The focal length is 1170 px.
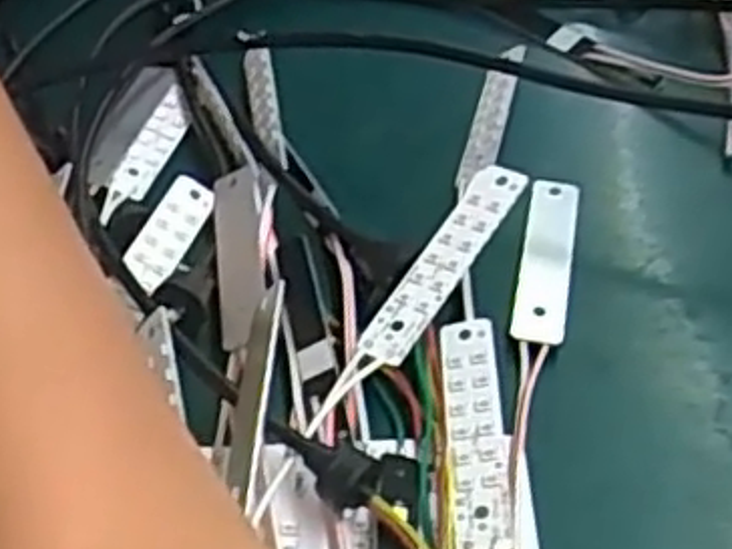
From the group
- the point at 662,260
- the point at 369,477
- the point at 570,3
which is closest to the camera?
the point at 369,477

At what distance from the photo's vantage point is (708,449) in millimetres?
256

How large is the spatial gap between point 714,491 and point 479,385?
0.179 ft

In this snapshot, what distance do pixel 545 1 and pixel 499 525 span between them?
0.623ft

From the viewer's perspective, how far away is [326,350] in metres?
0.266

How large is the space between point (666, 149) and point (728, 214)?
0.087 ft

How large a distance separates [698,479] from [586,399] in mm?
31

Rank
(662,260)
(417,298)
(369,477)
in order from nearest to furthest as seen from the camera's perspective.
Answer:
(369,477)
(417,298)
(662,260)

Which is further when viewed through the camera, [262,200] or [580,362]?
[262,200]

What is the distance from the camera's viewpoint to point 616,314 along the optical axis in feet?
0.930

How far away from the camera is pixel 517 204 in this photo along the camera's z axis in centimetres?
28.4

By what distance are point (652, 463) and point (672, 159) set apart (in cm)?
10.3

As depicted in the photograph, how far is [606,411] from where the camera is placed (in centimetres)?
26.5

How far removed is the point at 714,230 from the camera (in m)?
0.309

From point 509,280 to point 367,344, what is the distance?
4.1cm

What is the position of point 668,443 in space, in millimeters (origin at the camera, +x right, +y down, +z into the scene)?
(66, 37, 258)

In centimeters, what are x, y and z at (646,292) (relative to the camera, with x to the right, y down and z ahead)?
(6.9, 0.5, 29.2)

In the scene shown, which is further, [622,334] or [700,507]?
[622,334]

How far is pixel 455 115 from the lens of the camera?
336mm

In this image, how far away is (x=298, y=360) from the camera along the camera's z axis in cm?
26.8

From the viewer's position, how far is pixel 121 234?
293 millimetres

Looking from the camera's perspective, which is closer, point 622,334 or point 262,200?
point 622,334

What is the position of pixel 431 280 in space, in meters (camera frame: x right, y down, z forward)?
(0.015, 0.001, 0.272)
